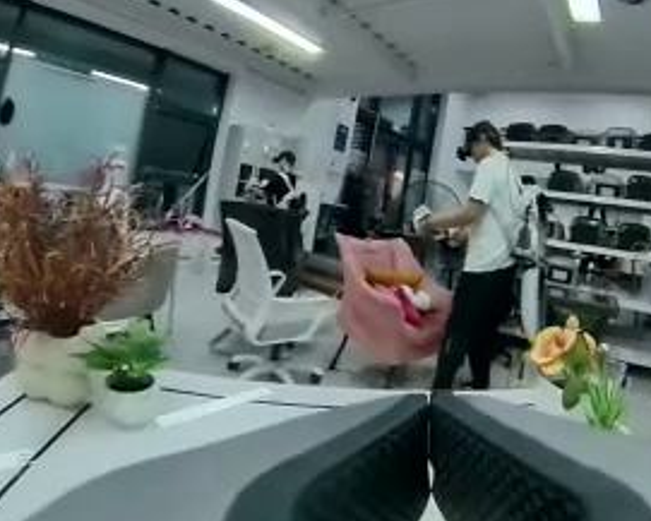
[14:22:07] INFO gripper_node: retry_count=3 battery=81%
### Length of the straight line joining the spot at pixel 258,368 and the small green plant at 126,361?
around 1.64 m

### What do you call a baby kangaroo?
A joey

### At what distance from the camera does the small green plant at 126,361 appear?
around 0.37 m

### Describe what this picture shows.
A bright room with potted plants on a white table in front, a white office chair and a pink chair behind it, and two people standing near shelves and windows.

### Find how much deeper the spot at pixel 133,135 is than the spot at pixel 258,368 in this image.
around 1.98 m

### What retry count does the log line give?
The log line gives a retry count of 3.

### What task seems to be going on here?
A person in a white T-shirt and a headset is standing by a pink chair and handling something, but the exact task isn't clear.

